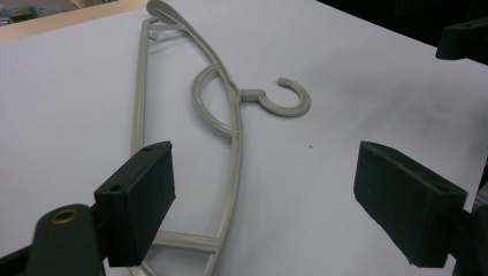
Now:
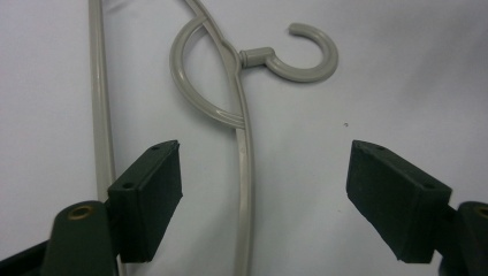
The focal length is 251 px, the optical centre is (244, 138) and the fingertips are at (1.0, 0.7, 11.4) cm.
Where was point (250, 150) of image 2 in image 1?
[240, 151]
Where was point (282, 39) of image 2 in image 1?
[272, 87]
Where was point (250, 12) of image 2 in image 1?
[251, 67]
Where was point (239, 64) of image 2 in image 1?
[240, 98]
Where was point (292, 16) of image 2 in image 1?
[281, 73]
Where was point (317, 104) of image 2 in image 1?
[292, 130]
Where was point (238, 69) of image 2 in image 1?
[239, 100]
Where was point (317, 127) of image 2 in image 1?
[290, 145]
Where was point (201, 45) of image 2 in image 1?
[214, 83]
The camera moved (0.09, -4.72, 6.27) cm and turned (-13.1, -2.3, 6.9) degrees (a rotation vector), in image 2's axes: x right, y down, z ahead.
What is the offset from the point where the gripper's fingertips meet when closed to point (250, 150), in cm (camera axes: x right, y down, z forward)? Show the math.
Match in image 1: (240, 151)
Lens distortion: small
Without the rotation = (240, 151) rotated by (13.1, 2.3, -6.9) degrees = (248, 93)
Disparity in y = 93 − 150 = -57 px
Pixels from centre = 93 − 138 = -45 px
Depth = (focal length × move down − pixels from centre × move ahead) ÷ disparity = (251 × (-4.72) − (-45) × 6.27) ÷ (-57) = (-1184.72 − (-282.15)) ÷ (-57) = -902.57 ÷ (-57) = 15.8 cm
Right of the camera = (x − centre x) × depth ÷ focal length = (250 − 244) × 15.8 ÷ 251 = 0.4 cm
Down from the camera = (y − centre y) × depth ÷ focal length = (150 − 138) × 15.8 ÷ 251 = 0.8 cm
From the fingertips = (right, down, depth) − fingertips = (0.4, 0.8, 15.8) − (1.0, 0.7, 11.4) = (-0.6, 0.1, 4.4) cm
Between the fingers? no
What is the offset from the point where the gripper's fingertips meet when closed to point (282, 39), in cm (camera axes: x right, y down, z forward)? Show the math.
Match in image 1: (272, 87)
Lens distortion: small
Without the rotation = (272, 87) rotated by (13.1, 2.3, -6.9) degrees = (274, 19)
Disparity in y = 19 − 39 = -20 px
Pixels from centre = 19 − 138 = -119 px
Depth = (focal length × move down − pixels from centre × move ahead) ÷ disparity = (251 × (-4.72) − (-119) × 6.27) ÷ (-20) = (-1184.72 − (-746.13)) ÷ (-20) = -438.59 ÷ (-20) = 21.9 cm
Right of the camera = (x − centre x) × depth ÷ focal length = (282 − 244) × 21.9 ÷ 251 = 3.3 cm
Down from the camera = (y − centre y) × depth ÷ focal length = (39 − 138) × 21.9 ÷ 251 = -8.6 cm
From the fingertips = (right, down, depth) − fingertips = (3.3, -8.6, 21.9) − (1.0, 0.7, 11.4) = (2.3, -9.3, 10.5) cm
Between the fingers? no
